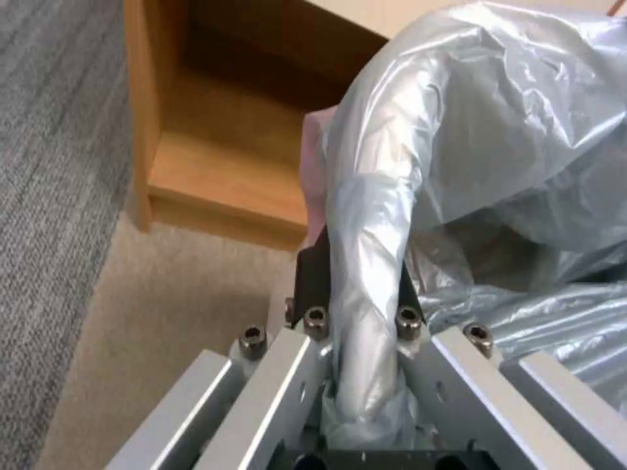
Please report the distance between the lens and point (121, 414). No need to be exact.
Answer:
32 cm.
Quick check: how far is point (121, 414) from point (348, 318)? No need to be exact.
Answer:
33 cm.
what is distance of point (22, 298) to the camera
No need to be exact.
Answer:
34 cm.
